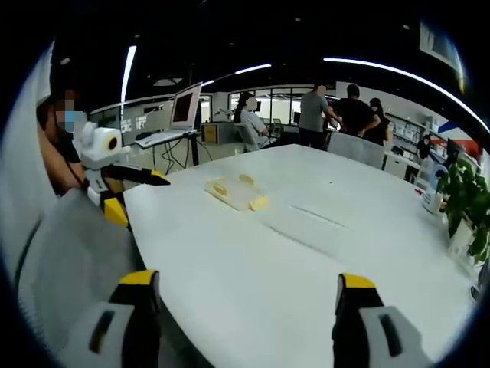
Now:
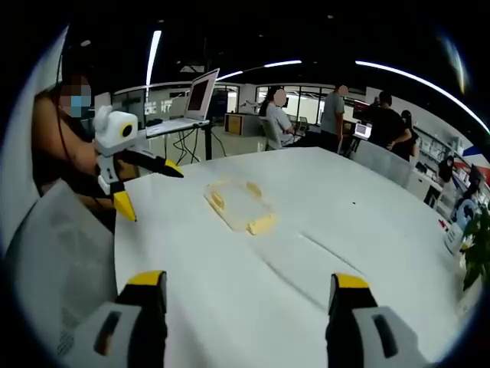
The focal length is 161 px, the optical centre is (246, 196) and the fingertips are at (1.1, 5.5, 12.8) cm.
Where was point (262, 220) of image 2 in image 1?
[259, 199]
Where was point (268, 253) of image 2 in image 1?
[269, 221]
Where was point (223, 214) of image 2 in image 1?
[227, 199]
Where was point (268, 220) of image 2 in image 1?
[264, 199]
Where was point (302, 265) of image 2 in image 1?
[299, 226]
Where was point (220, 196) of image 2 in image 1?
[222, 186]
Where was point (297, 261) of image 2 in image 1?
[294, 223]
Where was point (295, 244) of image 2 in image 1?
[290, 213]
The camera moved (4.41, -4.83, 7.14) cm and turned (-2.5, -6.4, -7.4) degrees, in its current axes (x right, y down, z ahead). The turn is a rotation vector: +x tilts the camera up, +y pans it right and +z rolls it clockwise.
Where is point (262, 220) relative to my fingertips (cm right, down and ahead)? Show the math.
Same point in image 1: (259, 199)
Lens distortion: small
With the camera's turn undone = (259, 199) rotated by (2.5, 6.4, 7.4) degrees = (277, 195)
Disparity in y = 195 - 220 = -25 px
Pixels from centre = 195 - 196 = -1 px
Depth = (focal length · move down - pixels from centre · move ahead) / disparity = (161 · (-4.83) - (-1) · 7.14) / (-25) = (-777.63 - (-7.14)) / (-25) = -770.49 / (-25) = 30.8 cm
Right of the camera = (x - centre x) · depth / focal length = (262 - 246) · 30.8 / 161 = 3.1 cm
Down from the camera = (y - centre y) · depth / focal length = (220 - 196) · 30.8 / 161 = 4.6 cm
Offset = (right, down, depth) - fingertips = (3.1, 4.6, 30.8) - (1.1, 5.5, 12.8) = (2.0, -0.9, 18.0) cm
Between the fingers? no
